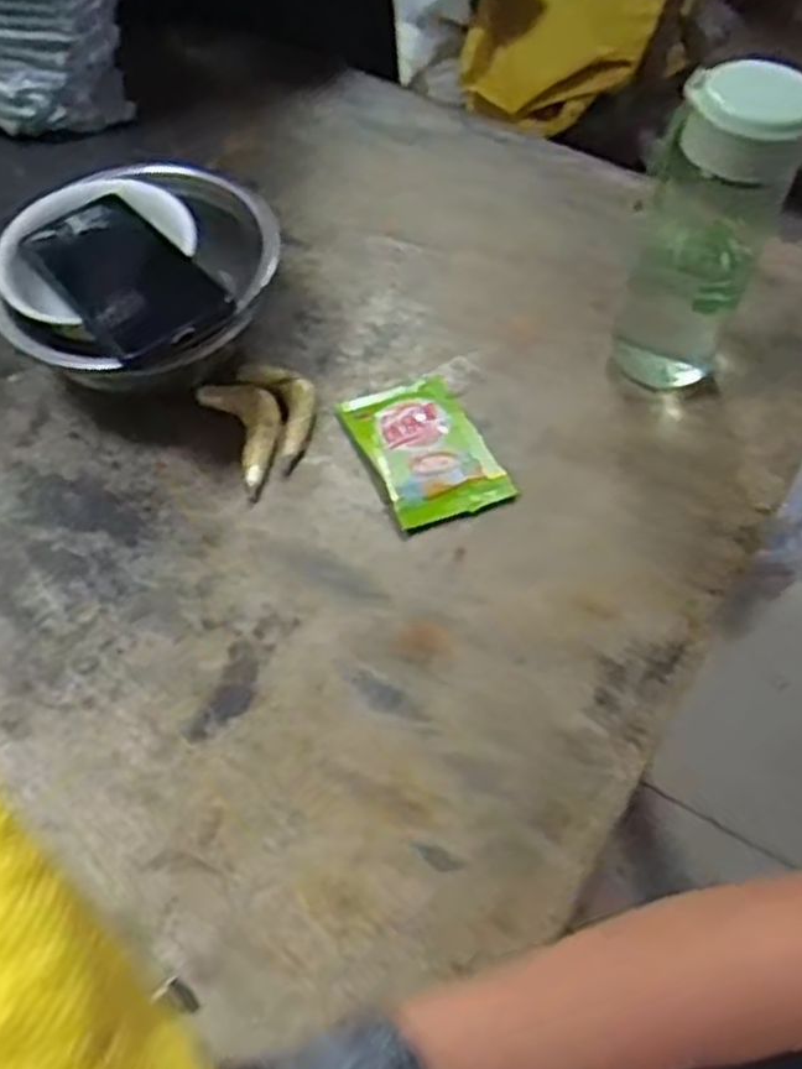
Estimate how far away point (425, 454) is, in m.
0.629
